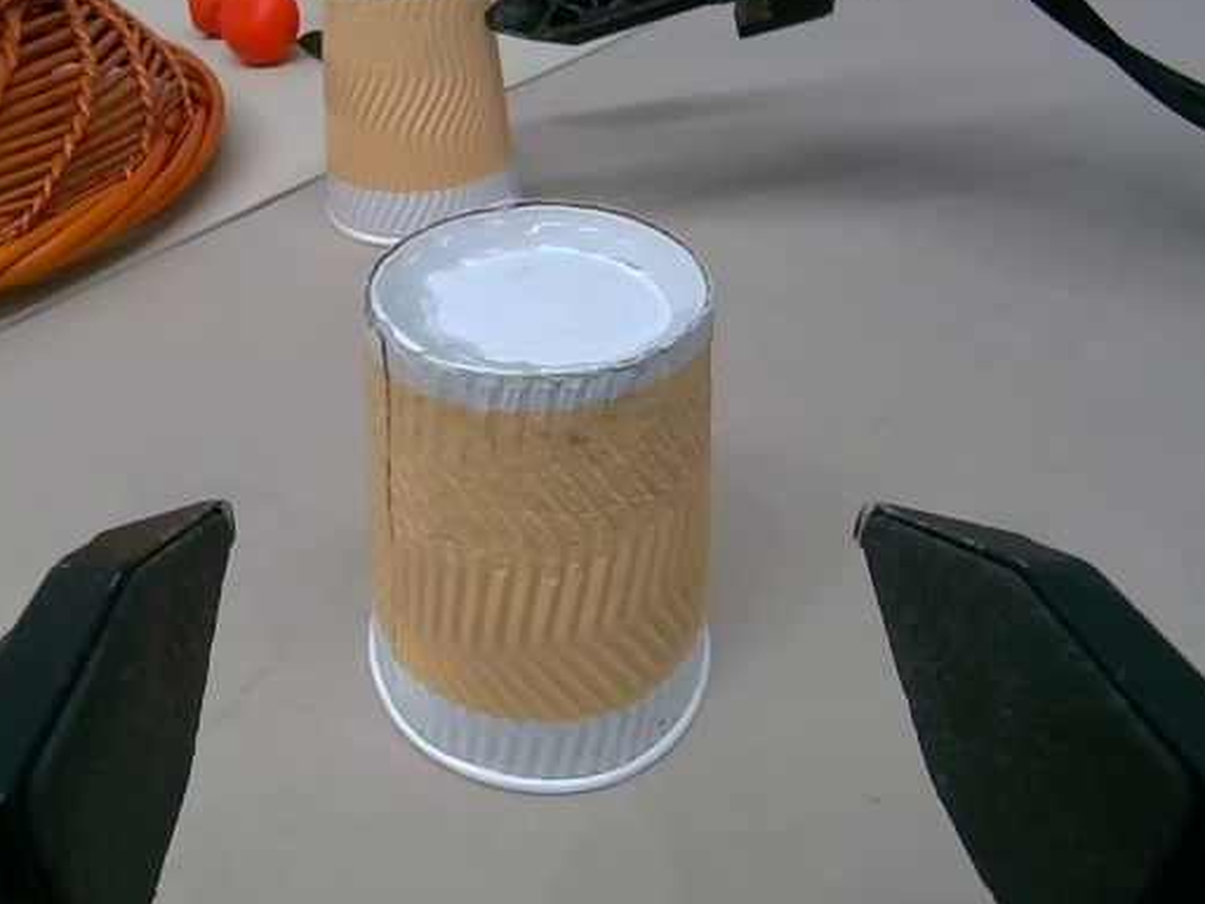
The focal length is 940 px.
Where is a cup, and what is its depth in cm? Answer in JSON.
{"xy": [542, 330], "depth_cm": 14.7}
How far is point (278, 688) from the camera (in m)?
0.192
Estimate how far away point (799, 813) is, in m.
0.163
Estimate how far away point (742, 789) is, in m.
0.167
